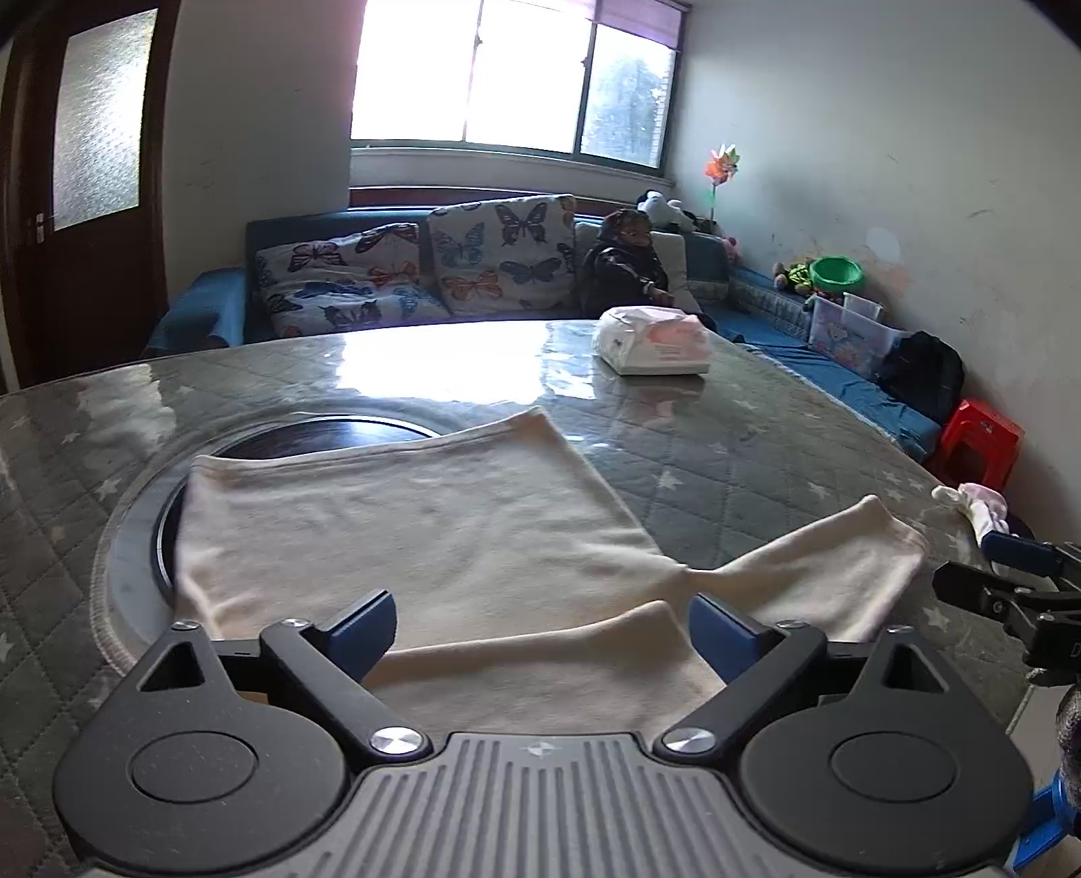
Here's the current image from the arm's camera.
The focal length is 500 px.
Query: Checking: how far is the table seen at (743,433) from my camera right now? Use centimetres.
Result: That's 46.4 centimetres.
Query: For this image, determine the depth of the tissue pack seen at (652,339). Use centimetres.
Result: Around 53.4 centimetres.
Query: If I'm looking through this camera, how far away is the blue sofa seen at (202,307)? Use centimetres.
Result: The camera is 104.0 centimetres from the blue sofa seen at (202,307).
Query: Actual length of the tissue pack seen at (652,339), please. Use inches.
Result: close to 5.4 inches
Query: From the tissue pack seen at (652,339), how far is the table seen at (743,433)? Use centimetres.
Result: They're about 15.0 centimetres apart.
